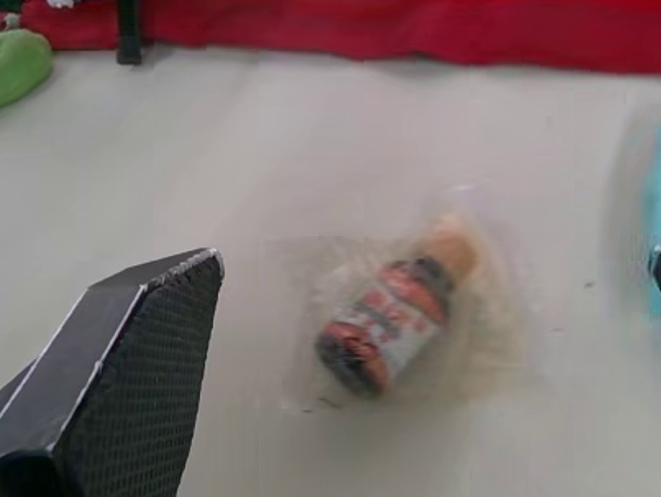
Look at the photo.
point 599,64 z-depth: 11 inches
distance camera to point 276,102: 12 inches
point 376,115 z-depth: 11 inches
